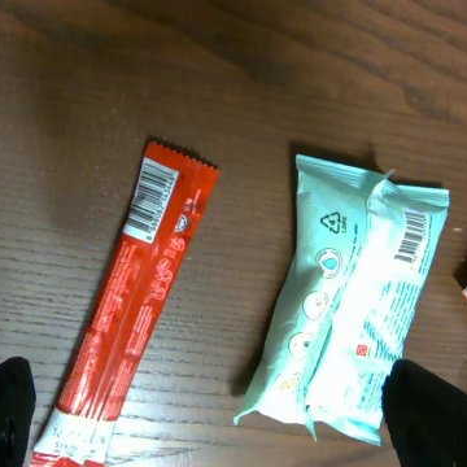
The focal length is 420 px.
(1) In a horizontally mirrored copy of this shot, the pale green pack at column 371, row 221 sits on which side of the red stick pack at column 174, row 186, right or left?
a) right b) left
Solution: b
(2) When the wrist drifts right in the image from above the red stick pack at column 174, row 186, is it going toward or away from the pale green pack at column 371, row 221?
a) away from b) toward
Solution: b
